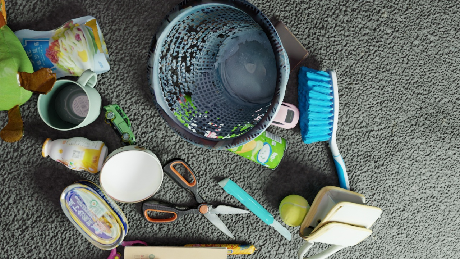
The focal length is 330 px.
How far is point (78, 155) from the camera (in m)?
0.59
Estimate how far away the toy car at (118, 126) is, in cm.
63.5
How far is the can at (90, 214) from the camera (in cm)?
63.4
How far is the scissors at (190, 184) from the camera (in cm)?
68.7
